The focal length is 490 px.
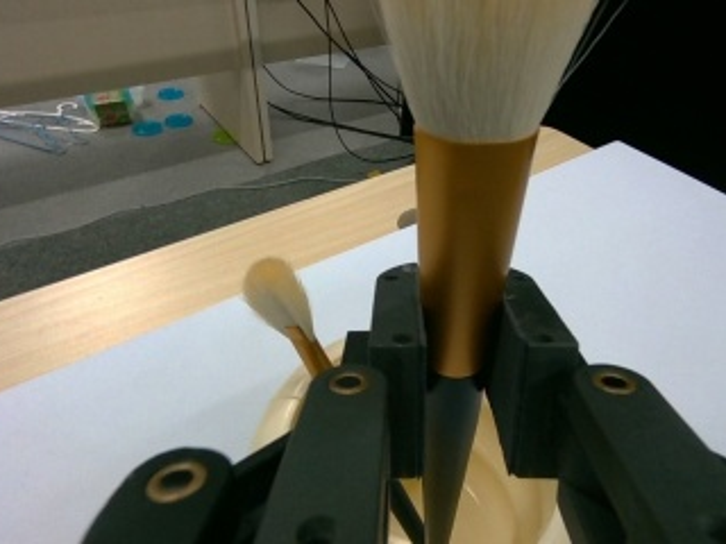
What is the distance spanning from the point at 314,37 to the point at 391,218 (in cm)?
130.9

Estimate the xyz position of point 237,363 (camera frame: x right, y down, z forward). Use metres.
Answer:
(-0.069, 0.051, 0.281)

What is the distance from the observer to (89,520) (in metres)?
0.221

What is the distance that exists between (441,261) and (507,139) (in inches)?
0.92

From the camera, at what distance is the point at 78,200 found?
153.8 centimetres

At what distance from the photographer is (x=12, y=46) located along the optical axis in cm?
119.4

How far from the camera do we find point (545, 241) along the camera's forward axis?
0.369 meters

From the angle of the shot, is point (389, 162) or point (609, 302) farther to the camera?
point (389, 162)

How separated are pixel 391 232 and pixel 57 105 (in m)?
2.061

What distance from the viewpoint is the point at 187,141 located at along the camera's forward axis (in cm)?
181.6

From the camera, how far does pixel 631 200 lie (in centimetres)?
41.0

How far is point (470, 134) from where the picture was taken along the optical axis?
66 millimetres

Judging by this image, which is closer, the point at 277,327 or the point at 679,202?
the point at 277,327

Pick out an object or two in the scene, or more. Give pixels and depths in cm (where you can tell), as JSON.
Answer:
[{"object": "cream ribbed cup", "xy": [293, 413]}, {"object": "smaller brush", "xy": [275, 298], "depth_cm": 14.0}, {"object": "makeup brush", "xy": [473, 227], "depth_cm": 7.5}]

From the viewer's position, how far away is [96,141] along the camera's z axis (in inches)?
70.67

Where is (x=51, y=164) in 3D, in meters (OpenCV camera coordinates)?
(-0.998, -0.347, 1.679)

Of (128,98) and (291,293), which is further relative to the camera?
(128,98)

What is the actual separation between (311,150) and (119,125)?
720 millimetres
